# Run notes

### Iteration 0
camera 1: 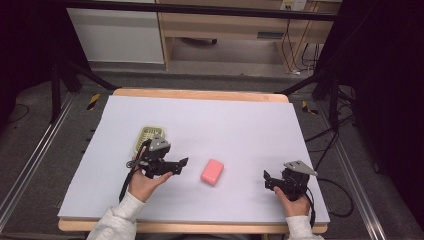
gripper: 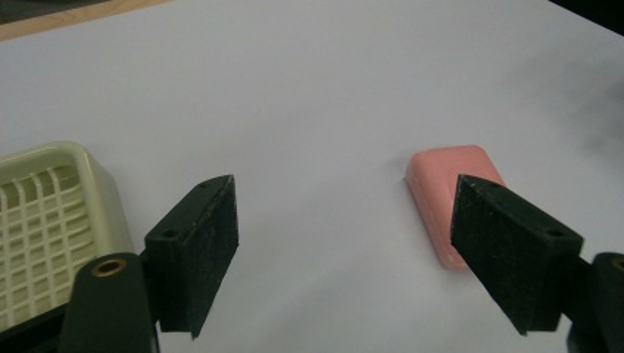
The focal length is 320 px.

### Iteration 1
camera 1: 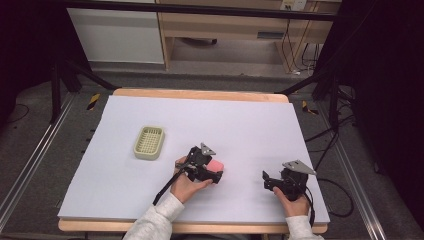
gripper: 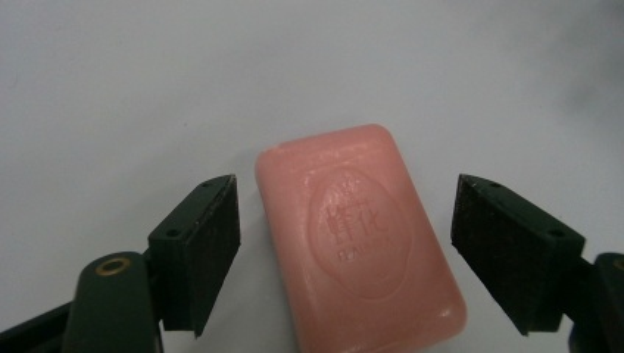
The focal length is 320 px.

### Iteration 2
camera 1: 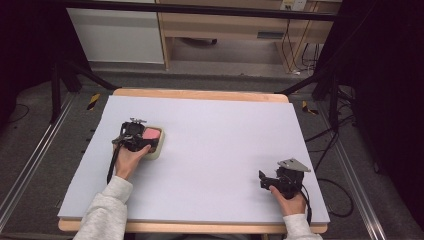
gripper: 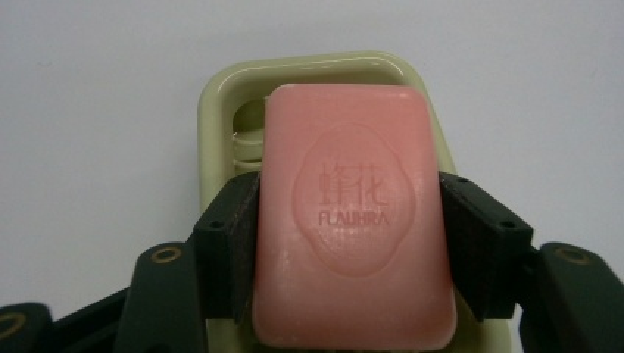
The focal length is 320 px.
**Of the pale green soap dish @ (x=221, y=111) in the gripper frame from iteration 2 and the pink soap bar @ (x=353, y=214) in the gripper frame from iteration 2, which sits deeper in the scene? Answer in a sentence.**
Comparing the pale green soap dish @ (x=221, y=111) in the gripper frame from iteration 2 with the pink soap bar @ (x=353, y=214) in the gripper frame from iteration 2, the object at greater depth is the pale green soap dish.

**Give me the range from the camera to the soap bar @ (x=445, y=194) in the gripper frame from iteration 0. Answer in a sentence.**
The range from the camera to the soap bar @ (x=445, y=194) in the gripper frame from iteration 0 is 195 mm.

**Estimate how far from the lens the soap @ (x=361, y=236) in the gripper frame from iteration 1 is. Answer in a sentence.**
Relative to the camera, the soap @ (x=361, y=236) in the gripper frame from iteration 1 sits at a depth of 104 mm.

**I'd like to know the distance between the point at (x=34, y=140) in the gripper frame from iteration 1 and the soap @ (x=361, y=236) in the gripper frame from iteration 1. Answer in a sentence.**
The actual distance between the point at (x=34, y=140) in the gripper frame from iteration 1 and the soap @ (x=361, y=236) in the gripper frame from iteration 1 is close to 142 mm.

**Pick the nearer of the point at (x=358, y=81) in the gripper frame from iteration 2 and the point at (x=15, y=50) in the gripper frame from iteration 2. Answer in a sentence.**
Comparing the point at (x=358, y=81) in the gripper frame from iteration 2 and the point at (x=15, y=50) in the gripper frame from iteration 2, the smaller distance from the camera belongs to the point at (x=358, y=81) in the gripper frame from iteration 2.

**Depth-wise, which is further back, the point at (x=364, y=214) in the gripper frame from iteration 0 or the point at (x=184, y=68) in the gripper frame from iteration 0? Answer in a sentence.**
Of the point at (x=364, y=214) in the gripper frame from iteration 0 and the point at (x=184, y=68) in the gripper frame from iteration 0, the more remote from the camera is the point at (x=184, y=68) in the gripper frame from iteration 0.

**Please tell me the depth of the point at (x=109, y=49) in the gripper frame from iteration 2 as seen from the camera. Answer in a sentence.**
The camera's distance to the point at (x=109, y=49) in the gripper frame from iteration 2 comes out to 157 mm.

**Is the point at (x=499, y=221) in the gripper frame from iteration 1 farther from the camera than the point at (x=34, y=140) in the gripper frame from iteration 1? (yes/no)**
no

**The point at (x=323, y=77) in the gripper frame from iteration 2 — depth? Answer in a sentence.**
The point at (x=323, y=77) in the gripper frame from iteration 2 is at a depth of 126 mm.

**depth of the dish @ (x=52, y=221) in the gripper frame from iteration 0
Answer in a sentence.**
As far as I can tell, the dish @ (x=52, y=221) in the gripper frame from iteration 0 is 181 mm from the camera.

